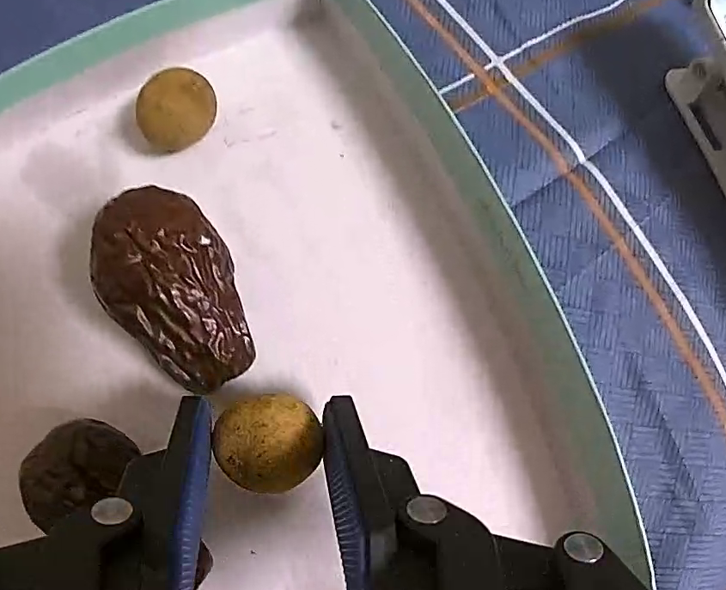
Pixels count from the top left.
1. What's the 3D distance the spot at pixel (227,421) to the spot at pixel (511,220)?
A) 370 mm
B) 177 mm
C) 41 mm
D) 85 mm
D
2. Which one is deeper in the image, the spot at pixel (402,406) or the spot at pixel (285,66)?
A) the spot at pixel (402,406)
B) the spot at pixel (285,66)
B
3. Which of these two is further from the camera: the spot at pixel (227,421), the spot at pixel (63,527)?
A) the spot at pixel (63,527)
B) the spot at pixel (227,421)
B
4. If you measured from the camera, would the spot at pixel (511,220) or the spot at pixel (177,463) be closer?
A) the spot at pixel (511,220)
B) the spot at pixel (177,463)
B
